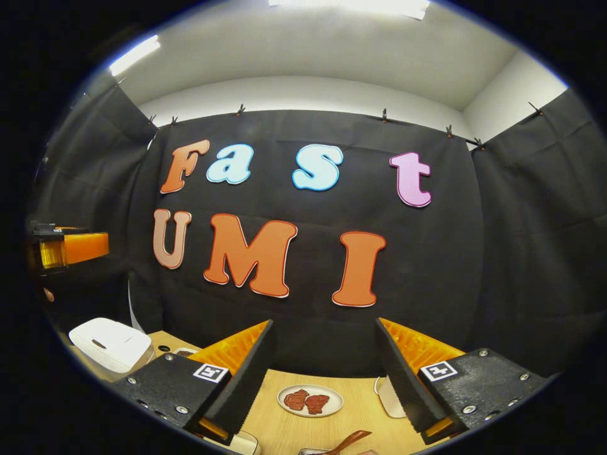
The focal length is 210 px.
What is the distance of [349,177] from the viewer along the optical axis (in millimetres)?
723

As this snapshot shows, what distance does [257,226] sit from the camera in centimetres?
72.6

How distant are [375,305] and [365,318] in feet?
0.210

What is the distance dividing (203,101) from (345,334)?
2070 millimetres

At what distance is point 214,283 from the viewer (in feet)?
2.319

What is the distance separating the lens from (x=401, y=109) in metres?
1.133

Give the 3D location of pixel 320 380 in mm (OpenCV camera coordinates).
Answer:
(41, 638, 536)

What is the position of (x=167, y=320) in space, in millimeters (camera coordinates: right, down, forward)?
(-657, 478, 689)

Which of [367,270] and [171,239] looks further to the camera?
[171,239]

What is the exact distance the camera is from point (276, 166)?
0.768 m

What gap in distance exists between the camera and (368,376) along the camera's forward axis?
55.2 centimetres

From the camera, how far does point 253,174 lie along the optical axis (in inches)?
30.31

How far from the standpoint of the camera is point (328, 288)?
65.4 centimetres

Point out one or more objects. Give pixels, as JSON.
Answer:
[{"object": "wooden spoon", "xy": [350, 440]}]

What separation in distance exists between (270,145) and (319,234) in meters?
0.481

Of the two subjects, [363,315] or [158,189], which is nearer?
[363,315]

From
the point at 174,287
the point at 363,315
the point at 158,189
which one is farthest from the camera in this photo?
the point at 158,189

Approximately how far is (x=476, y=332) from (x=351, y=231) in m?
0.737
